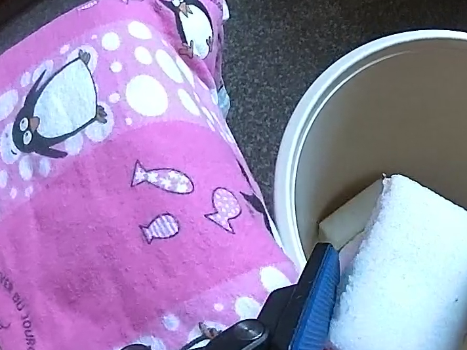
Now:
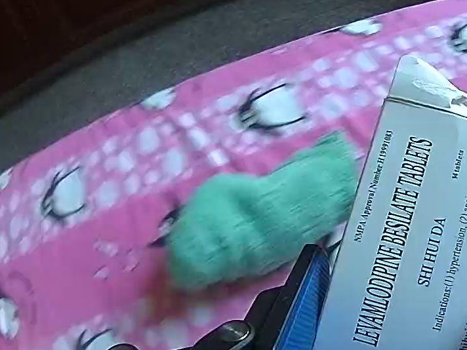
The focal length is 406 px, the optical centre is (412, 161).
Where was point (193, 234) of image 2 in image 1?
out of view
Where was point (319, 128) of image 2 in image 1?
out of view
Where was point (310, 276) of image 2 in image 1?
on the gripper
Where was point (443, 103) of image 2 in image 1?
out of view
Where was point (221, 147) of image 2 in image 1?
out of view
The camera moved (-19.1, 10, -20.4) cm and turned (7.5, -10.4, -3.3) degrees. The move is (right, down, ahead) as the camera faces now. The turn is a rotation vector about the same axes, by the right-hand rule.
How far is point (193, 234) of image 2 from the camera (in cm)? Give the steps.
Match in image 1: out of view, so can't triangulate
Depth by eye ≈ 19.1 cm
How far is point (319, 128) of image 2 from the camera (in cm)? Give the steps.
Match in image 1: out of view, so can't triangulate
Depth by eye ≈ 29.1 cm
